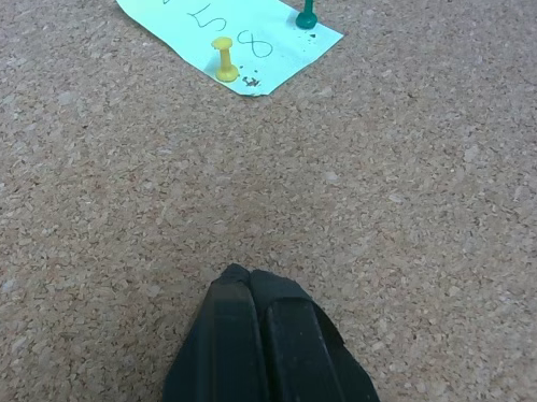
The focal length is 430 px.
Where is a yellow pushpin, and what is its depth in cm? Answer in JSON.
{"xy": [227, 73], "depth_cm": 14.2}
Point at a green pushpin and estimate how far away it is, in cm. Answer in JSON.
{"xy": [306, 19], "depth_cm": 15.5}
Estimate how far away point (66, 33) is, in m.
0.15
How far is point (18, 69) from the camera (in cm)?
14.0
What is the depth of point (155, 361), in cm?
9.6
